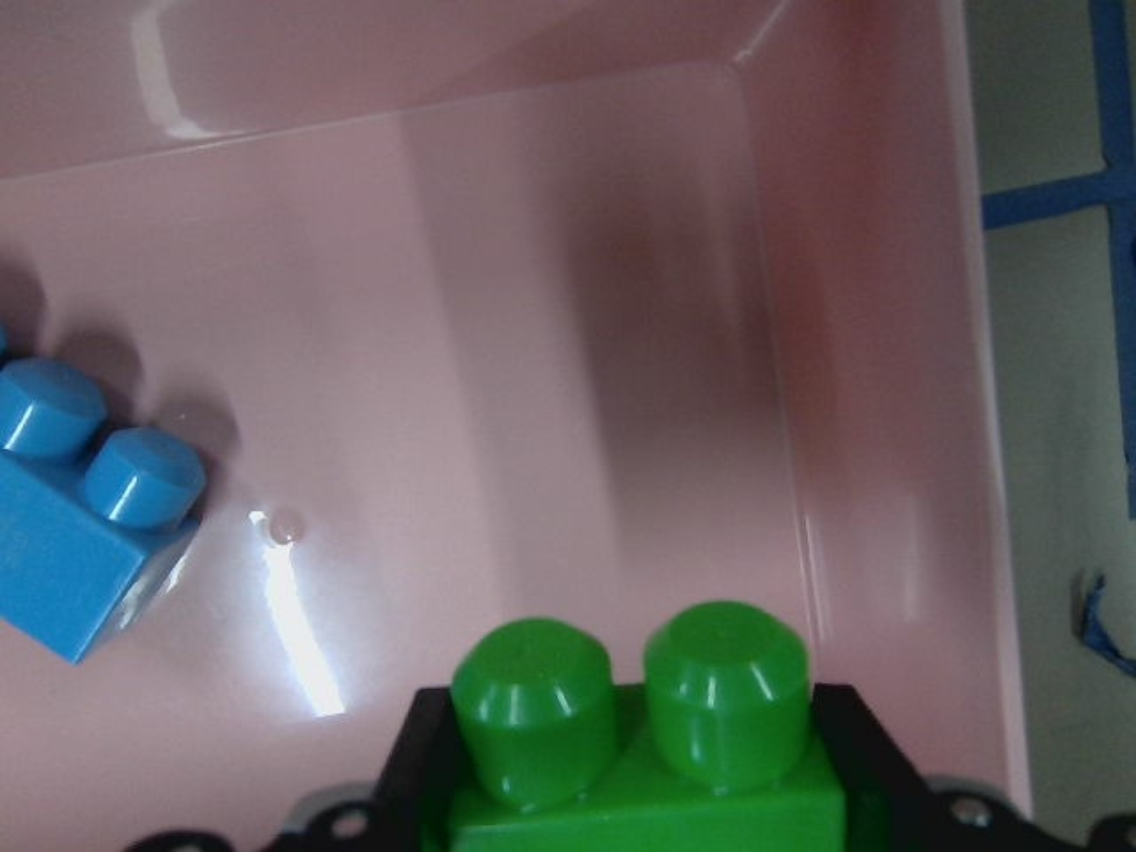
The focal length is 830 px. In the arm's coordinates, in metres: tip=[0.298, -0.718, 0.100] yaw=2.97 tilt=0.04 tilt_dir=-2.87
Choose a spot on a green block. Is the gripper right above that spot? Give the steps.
Green block: at (641, 808)
Where the gripper would land: (632, 723)
Error right in the image ≈ -0.003 m
Error up in the image ≈ 0.004 m
Image right, in the arm's axes = (cos(yaw), sin(yaw)) = (cos(2.97), sin(2.97)) = (-0.985, 0.171)
Image up, in the arm's axes = (-sin(yaw), cos(yaw)) = (-0.171, -0.985)
Move = error right × image right + error up × image up = -0.003 × (-0.985, 0.171) + 0.004 × (-0.171, -0.985) = (0.002, -0.004) m
Goal = tip + move = (0.298, -0.718) + (0.002, -0.004) = (0.300, -0.722) m
Distance to move = √(0.002² + (-0.004)²) = 0.004 m
Lined up (within 0.02 m)? 0.004 < 0.02, so yes
